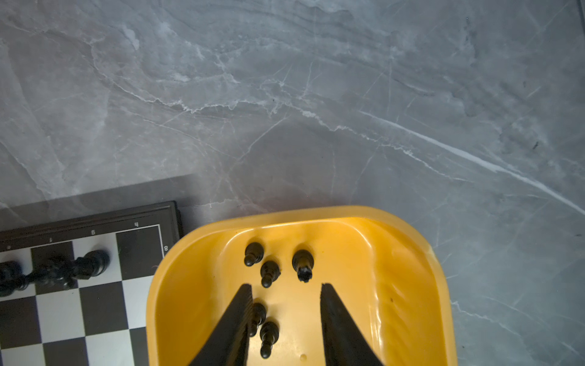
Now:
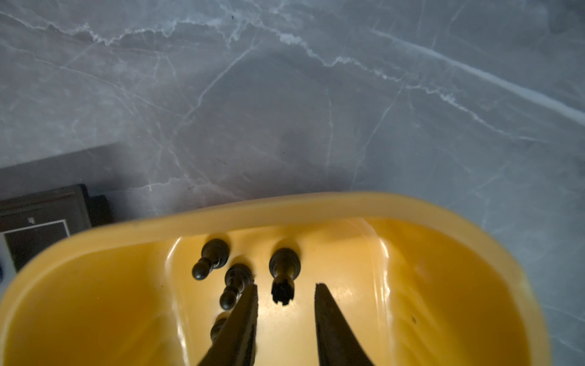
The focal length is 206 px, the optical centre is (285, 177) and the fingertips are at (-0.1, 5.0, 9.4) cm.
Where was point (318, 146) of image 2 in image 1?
[326, 180]
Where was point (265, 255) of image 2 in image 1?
[289, 255]
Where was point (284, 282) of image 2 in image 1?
[305, 266]
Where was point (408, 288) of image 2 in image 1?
[387, 278]
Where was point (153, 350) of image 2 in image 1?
[206, 325]
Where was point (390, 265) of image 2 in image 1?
[375, 262]
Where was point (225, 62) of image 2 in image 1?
[267, 126]
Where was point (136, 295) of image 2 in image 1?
[201, 278]
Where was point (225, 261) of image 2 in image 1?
[261, 259]
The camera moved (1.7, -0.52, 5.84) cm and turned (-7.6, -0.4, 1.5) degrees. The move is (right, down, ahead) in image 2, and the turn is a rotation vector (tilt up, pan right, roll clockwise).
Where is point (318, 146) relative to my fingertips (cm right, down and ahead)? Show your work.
Match in image 1: (326, 180)
Lens distortion: small, but non-square pixels can throw off triangulation
Depth ≈ 11.5 cm
Right of the camera = (x - centre x) · depth / focal length = (318 - 285) · 11.5 / 206 = 1.8 cm
Down from the camera = (y - centre y) · depth / focal length = (146 - 177) · 11.5 / 206 = -1.7 cm
Offset = (right, down, depth) - fingertips = (1.8, -1.7, 11.5) - (-0.1, 5.0, 9.4) = (1.9, -6.7, 2.1) cm
Is that point where the fingertips would close? no
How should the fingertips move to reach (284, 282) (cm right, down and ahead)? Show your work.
Match in image 1: (305, 266)
Lens distortion: small
Without the rotation = (305, 266) rotated by (7.6, 0.4, -1.5) degrees = (307, 235)
Disparity in y = 235 - 282 = -47 px
Pixels from centre = 235 - 177 = 58 px
Depth = (focal length · move down - pixels from centre · move ahead) / disparity = (206 · (-0.52) - 58 · 5.84) / (-47) = (-107.12 - 338.72) / (-47) = -445.84 / (-47) = 9.5 cm
Right of the camera ≈ 0.0 cm
Down from the camera ≈ 4.5 cm
Offset = (right, down, depth) - fingertips = (0.0, 4.5, 9.5) - (-0.1, 5.0, 9.4) = (0.1, -0.5, 0.1) cm
Is that point where the fingertips would close? yes
